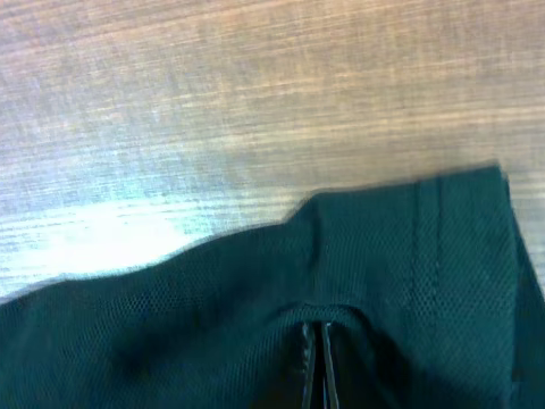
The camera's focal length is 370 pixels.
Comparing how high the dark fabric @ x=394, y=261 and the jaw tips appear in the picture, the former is higher.
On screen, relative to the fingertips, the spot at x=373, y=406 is lower.
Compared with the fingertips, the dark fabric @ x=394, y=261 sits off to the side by 0.018 m right.
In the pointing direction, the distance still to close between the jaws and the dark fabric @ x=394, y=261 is 0.009 m.
